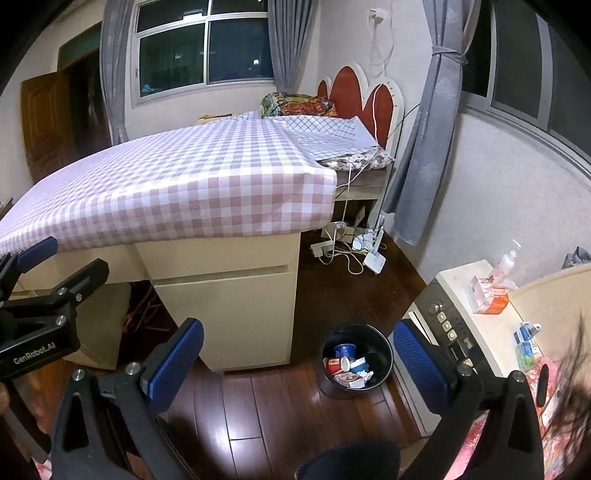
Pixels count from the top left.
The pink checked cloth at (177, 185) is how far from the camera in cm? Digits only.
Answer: 26.6
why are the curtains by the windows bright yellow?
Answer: They aren't yellow, the curtains are grey.
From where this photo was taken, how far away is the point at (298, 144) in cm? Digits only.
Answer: 44.8
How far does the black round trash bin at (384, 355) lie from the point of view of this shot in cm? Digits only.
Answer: 65.6
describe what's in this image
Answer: A wide-angle bedroom view with black and blue gripper jaws in the foreground, a checked bed, grey curtains, a bin on a dark wood floor and a white unit with a button panel on the right.
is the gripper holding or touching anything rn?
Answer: No, nothing visible
